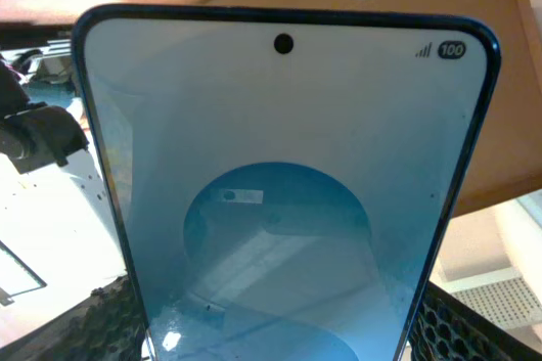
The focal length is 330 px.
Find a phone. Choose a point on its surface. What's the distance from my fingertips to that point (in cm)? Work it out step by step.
Where the fingertips would meet: pixel (279, 295), depth: about 9.5 cm
Phone: pixel (285, 120), depth: about 6.3 cm
Forward = object depth - fingertip depth = 6.3 - 9.5 = -3.2 cm
Right of the fingertips: about 0.2 cm
Down from the fingertips: about -4.5 cm
Distance = sqrt(forward^2 + right^2 + down^2) = sqrt((-3.2)^2 + 0.2^2 + (-4.5)^2) = 5.5 cm
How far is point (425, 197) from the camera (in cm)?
7.0
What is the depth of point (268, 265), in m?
0.08
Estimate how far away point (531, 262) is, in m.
1.27
